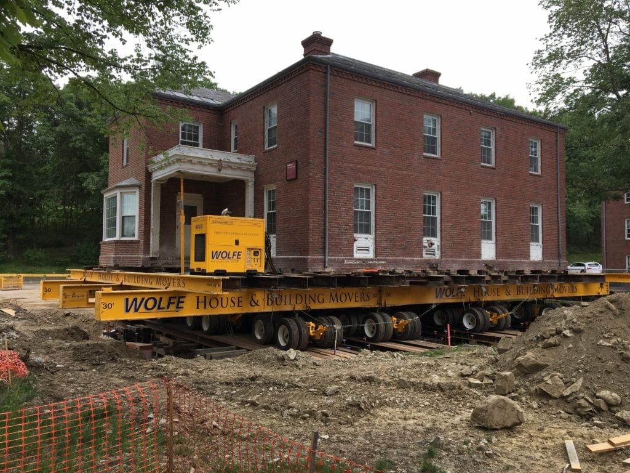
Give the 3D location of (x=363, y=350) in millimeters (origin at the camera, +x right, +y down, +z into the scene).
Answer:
(1120, 2614, 11438)

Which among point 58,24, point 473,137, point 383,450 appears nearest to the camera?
point 383,450

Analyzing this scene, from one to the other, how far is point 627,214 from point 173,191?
4146 cm

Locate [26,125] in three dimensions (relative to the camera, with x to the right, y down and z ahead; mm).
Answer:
(-27270, -10448, 47250)

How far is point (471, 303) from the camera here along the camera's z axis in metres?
16.4

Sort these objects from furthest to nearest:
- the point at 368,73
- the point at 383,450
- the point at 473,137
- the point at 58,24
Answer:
1. the point at 473,137
2. the point at 368,73
3. the point at 58,24
4. the point at 383,450

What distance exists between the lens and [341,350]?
12039 millimetres

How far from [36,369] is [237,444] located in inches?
179

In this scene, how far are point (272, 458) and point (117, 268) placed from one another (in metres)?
15.3

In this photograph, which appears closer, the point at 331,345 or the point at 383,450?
the point at 383,450

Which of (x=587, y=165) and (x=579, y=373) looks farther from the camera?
(x=587, y=165)

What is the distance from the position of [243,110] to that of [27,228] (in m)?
37.6

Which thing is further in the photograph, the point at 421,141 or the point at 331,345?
the point at 421,141

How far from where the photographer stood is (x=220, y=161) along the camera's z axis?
16.7m

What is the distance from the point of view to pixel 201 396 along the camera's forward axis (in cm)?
697

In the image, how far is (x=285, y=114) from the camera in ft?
53.5

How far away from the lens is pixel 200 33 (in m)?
11.6

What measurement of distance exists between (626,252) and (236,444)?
47.7 metres

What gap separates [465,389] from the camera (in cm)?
719

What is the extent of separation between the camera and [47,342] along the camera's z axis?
1116 centimetres

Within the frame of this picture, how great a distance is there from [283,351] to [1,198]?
45706 millimetres

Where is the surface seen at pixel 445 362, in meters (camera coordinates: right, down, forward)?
(2.45, 2.36, 9.35)

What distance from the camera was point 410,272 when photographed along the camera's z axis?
14.3 m
